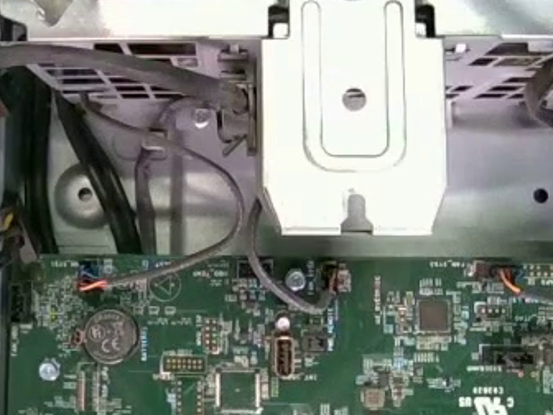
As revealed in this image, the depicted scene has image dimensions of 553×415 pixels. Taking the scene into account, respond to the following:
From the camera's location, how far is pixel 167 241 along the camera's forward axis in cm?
26.3

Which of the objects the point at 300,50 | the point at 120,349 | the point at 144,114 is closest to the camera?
the point at 300,50

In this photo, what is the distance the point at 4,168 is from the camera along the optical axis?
237 millimetres

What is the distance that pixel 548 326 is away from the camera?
0.26 meters

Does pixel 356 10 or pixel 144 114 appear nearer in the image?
pixel 356 10

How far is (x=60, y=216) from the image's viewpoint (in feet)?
0.86

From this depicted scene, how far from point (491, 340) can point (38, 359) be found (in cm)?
17.2

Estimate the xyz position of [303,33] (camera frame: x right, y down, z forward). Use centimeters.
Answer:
(0.7, -4.6, 17.4)

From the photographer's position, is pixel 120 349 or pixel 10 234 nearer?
pixel 10 234

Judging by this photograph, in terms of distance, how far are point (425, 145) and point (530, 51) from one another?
5.0 cm

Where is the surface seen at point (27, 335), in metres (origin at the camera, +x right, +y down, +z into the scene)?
(-0.096, 0.049, 0.243)

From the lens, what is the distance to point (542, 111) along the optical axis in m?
0.22

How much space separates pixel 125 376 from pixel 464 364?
0.13m

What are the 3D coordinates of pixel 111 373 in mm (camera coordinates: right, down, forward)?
(-63, 63, 246)

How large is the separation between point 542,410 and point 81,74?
0.21 meters

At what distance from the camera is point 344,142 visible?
6.82 inches

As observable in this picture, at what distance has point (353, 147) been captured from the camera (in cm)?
17.3

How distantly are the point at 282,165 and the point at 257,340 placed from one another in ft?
0.33

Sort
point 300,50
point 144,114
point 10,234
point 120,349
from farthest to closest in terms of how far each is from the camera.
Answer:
1. point 144,114
2. point 120,349
3. point 10,234
4. point 300,50

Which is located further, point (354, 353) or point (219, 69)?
point (354, 353)

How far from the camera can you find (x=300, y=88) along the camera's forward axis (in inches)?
6.81

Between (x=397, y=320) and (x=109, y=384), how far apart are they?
0.11 metres

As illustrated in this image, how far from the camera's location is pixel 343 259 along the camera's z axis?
0.26 m
